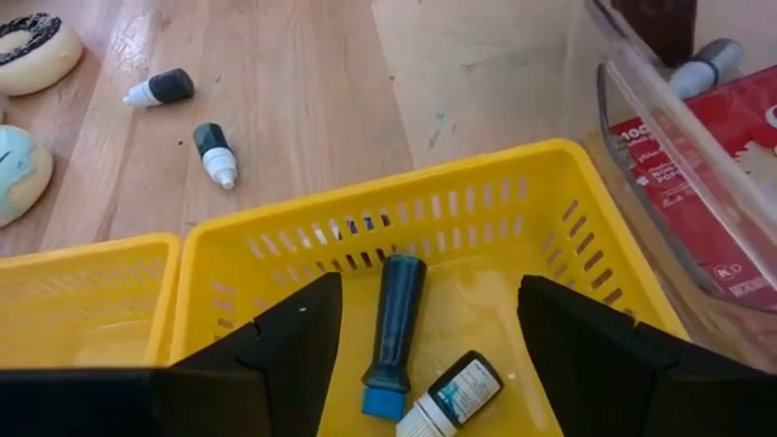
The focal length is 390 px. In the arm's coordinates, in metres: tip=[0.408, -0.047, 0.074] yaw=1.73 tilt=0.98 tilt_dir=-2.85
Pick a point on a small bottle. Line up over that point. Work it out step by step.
Small bottle: pixel (220, 163)
Where the gripper would land: (447, 357)
Gap right in the image ≈ -0.122 m
Gap up in the image ≈ 0.112 m
Image right, in the arm's axes = (cos(yaw), sin(yaw)) = (cos(1.73), sin(1.73)) = (-0.159, 0.987)
Image up, in the arm's axes = (-sin(yaw), cos(yaw)) = (-0.987, -0.159)
Move = gap right · image right + gap up · image up = -0.122 · (-0.159, 0.987) + 0.112 · (-0.987, -0.159) = (-0.091, -0.138) m
Goal = tip + move = (0.408, -0.047) + (-0.091, -0.138) = (0.317, -0.185) m
Length of the move = √((-0.091)² + (-0.138)²) = 0.165 m
Lined up already (within 0.02 m)? 0.165 ≥ 0.02, so no
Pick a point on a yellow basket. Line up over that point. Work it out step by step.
Yellow basket: pixel (505, 214)
Where the gripper would land: (447, 357)
Gap right in the image ≈ 0.030 m
Gap up in the image ≈ 0.050 m
Image right, in the arm's axes = (cos(yaw), sin(yaw)) = (cos(1.73), sin(1.73)) = (-0.159, 0.987)
Image up, in the arm's axes = (-sin(yaw), cos(yaw)) = (-0.987, -0.159)
Move = gap right · image right + gap up · image up = 0.030 · (-0.159, 0.987) + 0.050 · (-0.987, -0.159) = (-0.054, 0.022) m
Goal = tip + move = (0.408, -0.047) + (-0.054, 0.022) = (0.354, -0.025) m
Length of the move = √((-0.054)² + 0.022²) = 0.058 m
Lined up already (within 0.02 m)? 0.058 ≥ 0.02, so no
